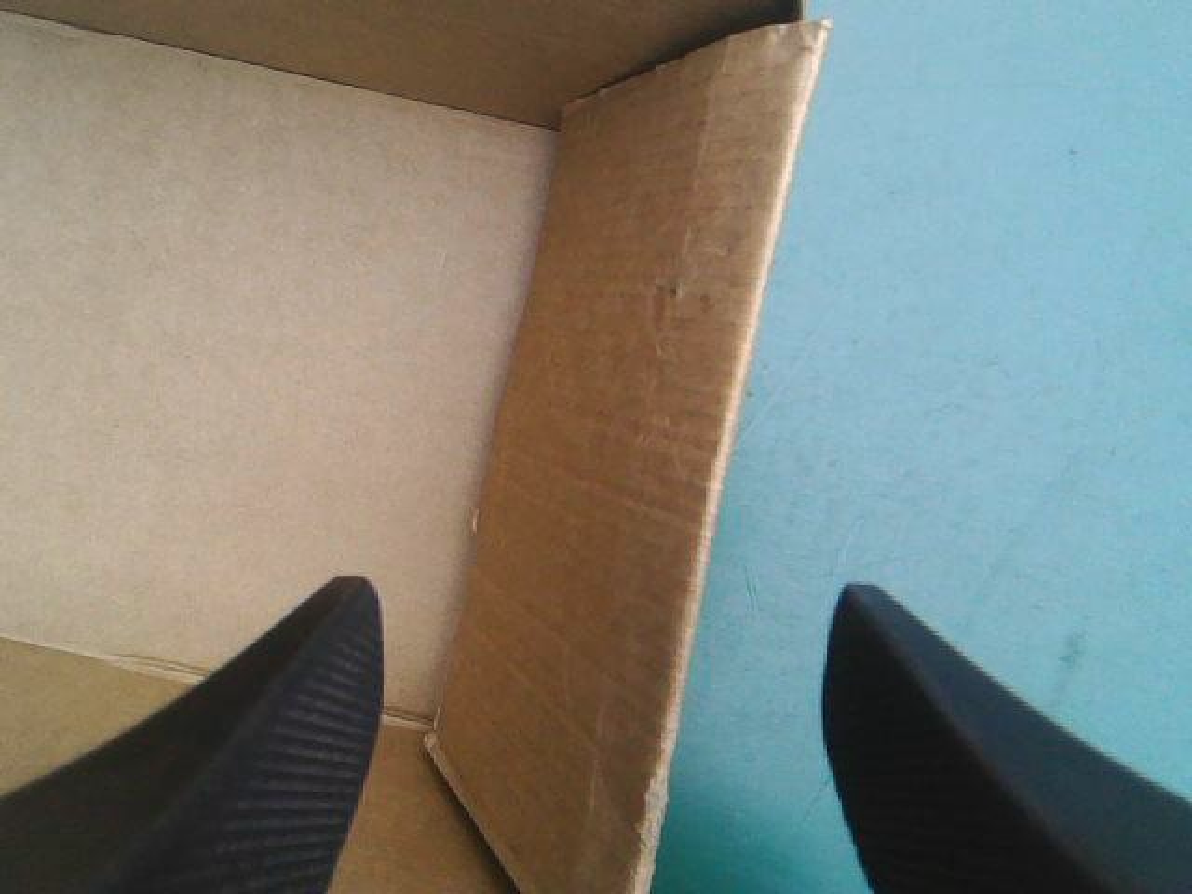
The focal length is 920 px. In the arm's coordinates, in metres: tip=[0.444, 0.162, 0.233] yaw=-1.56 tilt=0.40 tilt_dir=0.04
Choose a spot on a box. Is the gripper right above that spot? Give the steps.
Box: at (284, 377)
Spot straight below the gripper: (602, 579)
Gap right in the image: about -0.092 m
Gap up in the image: about 0.043 m
Image right, in the arm's axes = (cos(yaw), sin(yaw)) = (cos(-1.56), sin(-1.56)) = (0.011, -1.000)
Image up, in the arm's axes = (-sin(yaw), cos(yaw)) = (1.000, 0.011)
Move = gap right * image right + gap up * image up = -0.092 * (0.011, -1.000) + 0.043 * (1.000, 0.011) = (0.042, 0.092) m
New position = tip + move = (0.444, 0.162) + (0.042, 0.092) = (0.486, 0.254) m
Length of the move = sqrt(0.042^2 + 0.092^2) = 0.101 m
Lined up (within 0.02 m)? 0.101 >= 0.02, so no
